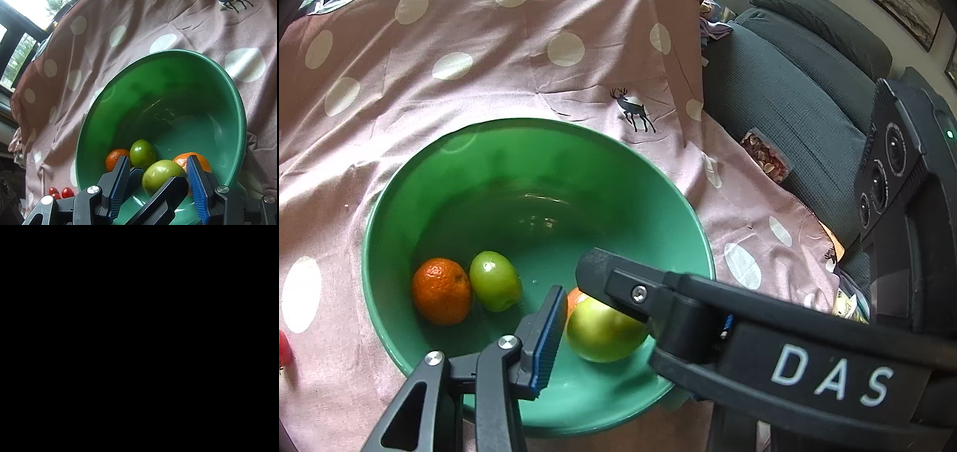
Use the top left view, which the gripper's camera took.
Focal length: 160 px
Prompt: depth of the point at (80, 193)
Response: 7.5 centimetres

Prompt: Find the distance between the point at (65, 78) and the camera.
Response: 53.8 centimetres

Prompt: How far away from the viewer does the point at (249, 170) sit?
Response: 12.9 centimetres

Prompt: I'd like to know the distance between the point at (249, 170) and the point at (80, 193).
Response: 15.6 centimetres

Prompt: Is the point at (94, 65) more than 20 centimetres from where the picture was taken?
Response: yes

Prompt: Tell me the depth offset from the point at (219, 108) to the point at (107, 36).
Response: 28.8 centimetres

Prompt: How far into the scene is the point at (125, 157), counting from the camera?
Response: 11.4 centimetres

